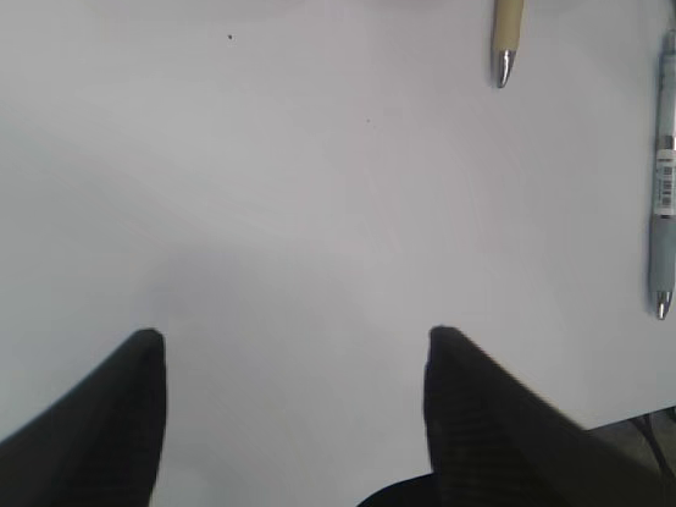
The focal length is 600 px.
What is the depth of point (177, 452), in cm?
25.8
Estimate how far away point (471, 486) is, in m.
0.096
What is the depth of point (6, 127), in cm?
22.7
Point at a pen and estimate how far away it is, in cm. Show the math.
Pixel: (664, 211)
Endpoints: (662, 53), (662, 319)
Size in pixels = 319 - 53 = 266 px
Real size ≈ 13.9 cm
Distance = focal length · real size / size in pixels = 600 · 13.9 / 266 = 31.4 cm
